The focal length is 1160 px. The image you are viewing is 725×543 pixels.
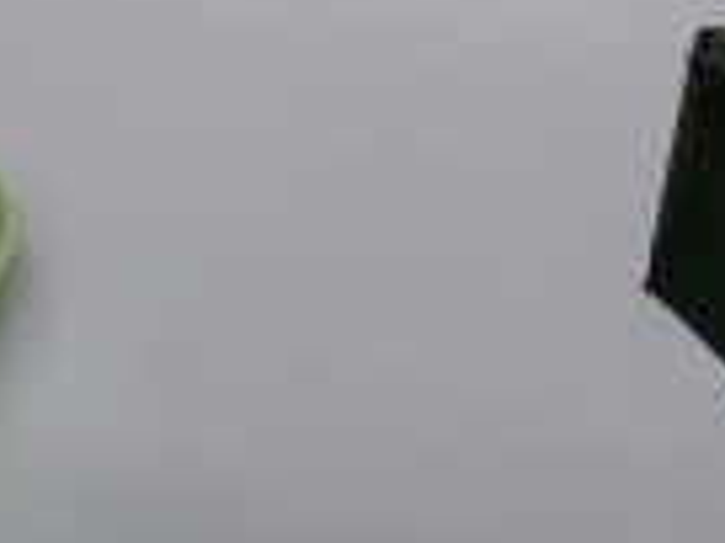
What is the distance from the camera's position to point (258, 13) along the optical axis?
13.19 inches

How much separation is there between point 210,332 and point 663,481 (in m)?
0.086

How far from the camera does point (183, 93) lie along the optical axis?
30.0 centimetres

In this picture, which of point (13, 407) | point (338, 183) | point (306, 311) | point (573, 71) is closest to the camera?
point (13, 407)

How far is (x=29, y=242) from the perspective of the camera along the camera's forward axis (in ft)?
0.812

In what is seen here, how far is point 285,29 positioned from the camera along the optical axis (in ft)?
1.081

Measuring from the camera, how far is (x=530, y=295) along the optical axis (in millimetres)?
257

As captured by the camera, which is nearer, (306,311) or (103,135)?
(306,311)

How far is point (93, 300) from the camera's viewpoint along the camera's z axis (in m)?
0.238

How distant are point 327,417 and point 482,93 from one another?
12.5 cm

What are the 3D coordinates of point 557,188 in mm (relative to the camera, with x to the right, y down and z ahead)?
(44, -20, 287)

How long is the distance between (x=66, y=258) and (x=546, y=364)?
0.329 feet

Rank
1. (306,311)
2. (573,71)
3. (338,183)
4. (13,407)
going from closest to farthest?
(13,407) < (306,311) < (338,183) < (573,71)

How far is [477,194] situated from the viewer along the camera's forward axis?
282 millimetres

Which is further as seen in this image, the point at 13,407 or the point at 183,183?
the point at 183,183

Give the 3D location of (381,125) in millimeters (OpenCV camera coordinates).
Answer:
(4, -38, 299)

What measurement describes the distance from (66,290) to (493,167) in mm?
110

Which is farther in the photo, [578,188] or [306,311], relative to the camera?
[578,188]

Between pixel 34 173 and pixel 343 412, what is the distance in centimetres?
9.7

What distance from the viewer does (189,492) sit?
8.09 inches

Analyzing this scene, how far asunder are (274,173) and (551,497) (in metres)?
0.102

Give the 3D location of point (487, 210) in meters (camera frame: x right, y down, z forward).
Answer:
(0.027, -0.015, 0.278)

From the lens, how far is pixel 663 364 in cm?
24.6
